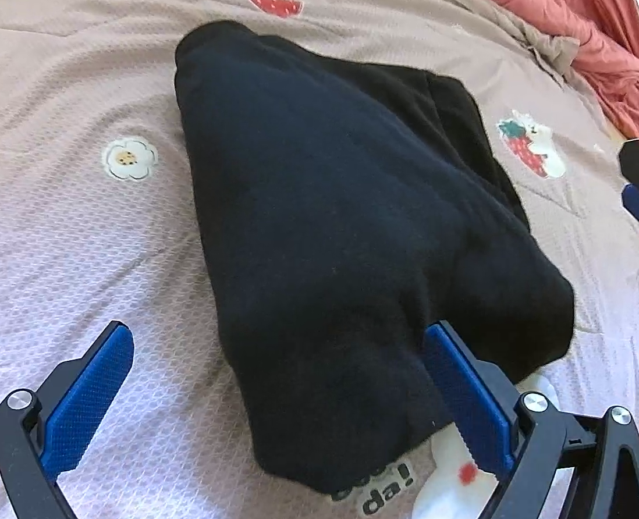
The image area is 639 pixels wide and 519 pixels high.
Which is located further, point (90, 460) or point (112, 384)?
point (90, 460)

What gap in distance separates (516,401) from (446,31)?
451 mm

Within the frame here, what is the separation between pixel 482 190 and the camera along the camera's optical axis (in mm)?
174

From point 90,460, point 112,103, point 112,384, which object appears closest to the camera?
point 112,384

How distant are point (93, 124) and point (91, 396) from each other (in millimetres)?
180

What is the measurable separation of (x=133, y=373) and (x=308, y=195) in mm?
108

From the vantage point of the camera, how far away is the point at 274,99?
0.502 feet

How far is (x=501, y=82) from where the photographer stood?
13.96 inches

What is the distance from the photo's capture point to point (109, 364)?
0.291ft

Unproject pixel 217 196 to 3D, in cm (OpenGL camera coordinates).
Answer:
(-4.1, 2.6, -14.1)

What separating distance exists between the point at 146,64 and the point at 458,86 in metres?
0.23

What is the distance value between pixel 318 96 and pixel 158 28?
0.18m

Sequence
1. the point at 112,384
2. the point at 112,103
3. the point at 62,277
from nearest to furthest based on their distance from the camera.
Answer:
the point at 112,384 < the point at 62,277 < the point at 112,103

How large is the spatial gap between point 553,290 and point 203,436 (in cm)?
18.0

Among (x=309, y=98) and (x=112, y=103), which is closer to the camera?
(x=309, y=98)

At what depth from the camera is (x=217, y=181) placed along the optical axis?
0.464ft

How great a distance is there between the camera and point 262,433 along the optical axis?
0.381 feet

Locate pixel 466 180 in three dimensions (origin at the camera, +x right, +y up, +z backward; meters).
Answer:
(0.076, 0.039, -0.170)

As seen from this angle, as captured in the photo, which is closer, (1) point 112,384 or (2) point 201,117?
(1) point 112,384

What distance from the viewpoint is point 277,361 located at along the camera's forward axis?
115mm

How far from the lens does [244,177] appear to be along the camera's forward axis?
0.443 ft

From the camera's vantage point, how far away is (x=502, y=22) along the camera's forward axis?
1.378 ft

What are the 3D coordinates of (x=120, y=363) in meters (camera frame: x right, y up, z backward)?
(-0.061, -0.034, -0.097)
